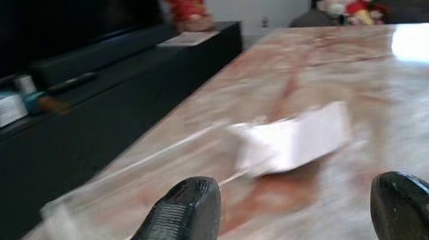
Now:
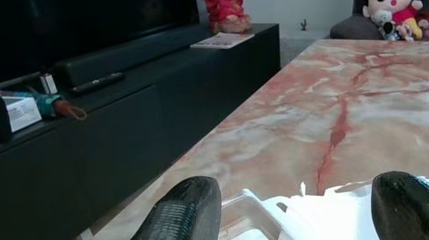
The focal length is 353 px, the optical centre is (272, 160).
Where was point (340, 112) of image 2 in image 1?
[290, 78]
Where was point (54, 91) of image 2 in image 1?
[31, 91]
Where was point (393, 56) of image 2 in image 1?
[337, 38]
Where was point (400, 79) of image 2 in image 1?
[340, 53]
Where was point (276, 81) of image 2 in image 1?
[239, 61]
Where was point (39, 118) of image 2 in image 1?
[24, 114]
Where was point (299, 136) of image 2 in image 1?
[257, 96]
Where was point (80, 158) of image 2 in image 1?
[63, 151]
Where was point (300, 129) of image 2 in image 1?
[258, 91]
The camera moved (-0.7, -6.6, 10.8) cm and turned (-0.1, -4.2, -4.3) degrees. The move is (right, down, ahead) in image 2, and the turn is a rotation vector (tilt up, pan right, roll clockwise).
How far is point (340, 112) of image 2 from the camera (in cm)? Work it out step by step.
Same point in image 1: (290, 78)
Lens distortion: small
Corrected for the turn = (290, 78) rotated by (0.1, 4.2, 4.3) degrees = (322, 79)
Shift in y = 79 - 112 = -33 px
Pixels from centre = 79 - 160 = -81 px
Depth = (focal length * move down - pixels from centre * move ahead) / shift = (353 * (-6.6) - (-81) * 10.8) / (-33) = (-2329.8 - (-874.8)) / (-33) = -1455 / (-33) = 44.1 cm
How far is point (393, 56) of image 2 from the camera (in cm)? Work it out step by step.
Same point in image 1: (337, 38)
Lens distortion: small
Corrected for the turn = (337, 38) rotated by (0.1, 4.2, 4.3) degrees = (373, 41)
Shift in x = 373 - 393 = -20 px
Pixels from centre = 373 - 272 = 101 px
Depth = (focal length * move right - pixels from centre * move ahead) / shift = (353 * (-0.7) - 101 * 10.8) / (-20) = (-247.1 - 1090.8) / (-20) = -1337.9 / (-20) = 66.9 cm
